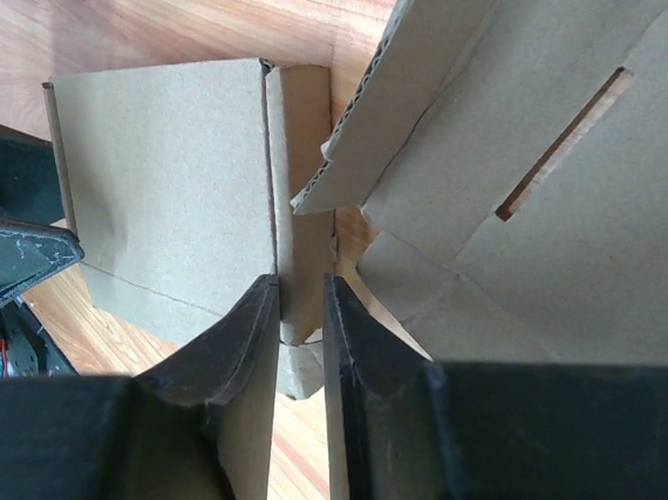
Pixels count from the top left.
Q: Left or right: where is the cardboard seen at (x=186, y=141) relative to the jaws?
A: Left!
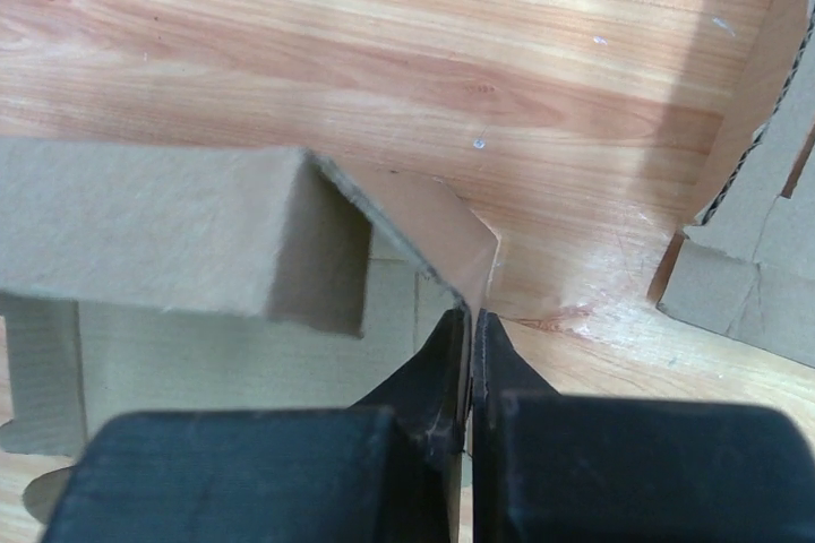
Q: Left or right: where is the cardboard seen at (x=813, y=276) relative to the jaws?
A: Right!
